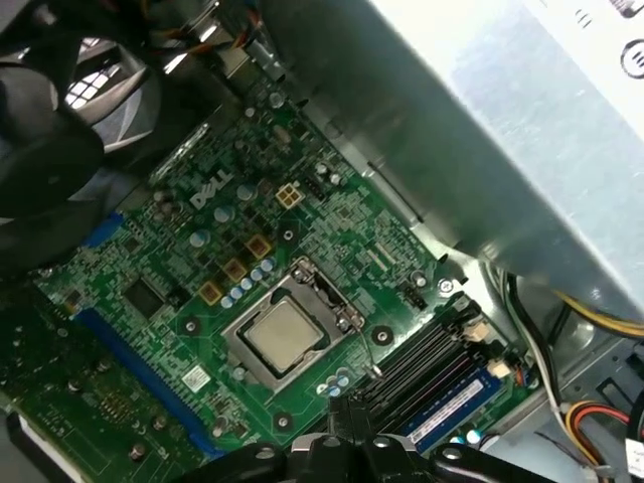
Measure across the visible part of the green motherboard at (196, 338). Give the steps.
Actual size ≈ 17.8 cm
Edges: (70, 458), (363, 180)
Size in pixels = √((363 - 70)² + (458 - 180)²) = 404 px
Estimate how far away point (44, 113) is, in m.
0.106
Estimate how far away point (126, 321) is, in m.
0.223
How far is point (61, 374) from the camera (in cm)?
17.7
